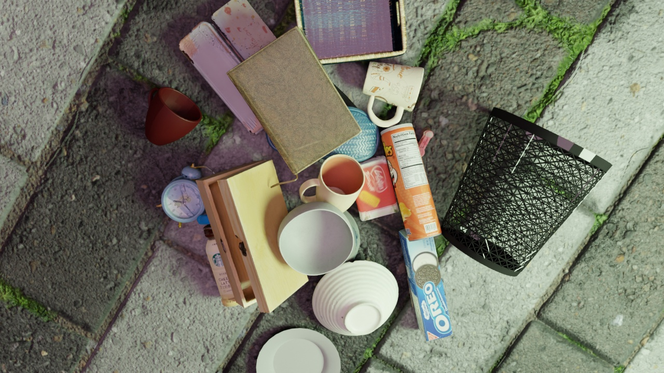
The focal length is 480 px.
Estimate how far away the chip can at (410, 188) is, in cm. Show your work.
Edge pixels: (395, 124), (425, 238)
Real span parallel to the image plane ≈ 21.8 cm
Apparent span = √((425 - 395)² + (238 - 124)²) = 118 px
Distance = focal length × real span / apparent span = 480 × 21.8 / 118 = 88.7 cm
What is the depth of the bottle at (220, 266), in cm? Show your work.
Edge pixels: (203, 227), (231, 306)
Real span parallel to the image plane ≈ 16.2 cm
Apparent span = √((231 - 203)² + (306 - 227)²) = 84 px
Distance = focal length × real span / apparent span = 480 × 16.2 / 84 = 92.6 cm
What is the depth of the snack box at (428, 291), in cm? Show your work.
Edge pixels: (404, 229), (426, 340)
Real span parallel to the image plane ≈ 22.6 cm
Apparent span = √((426 - 404)² + (340 - 229)²) = 113 px
Distance = focal length × real span / apparent span = 480 × 22.6 / 113 = 96.0 cm
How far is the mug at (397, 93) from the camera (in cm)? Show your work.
Edge pixels: (386, 63), (386, 128)
Real span parallel to the image plane ≈ 11.9 cm
Apparent span = 128 - 63 = 65 px
Distance = focal length × real span / apparent span = 480 × 11.9 / 65 = 87.9 cm
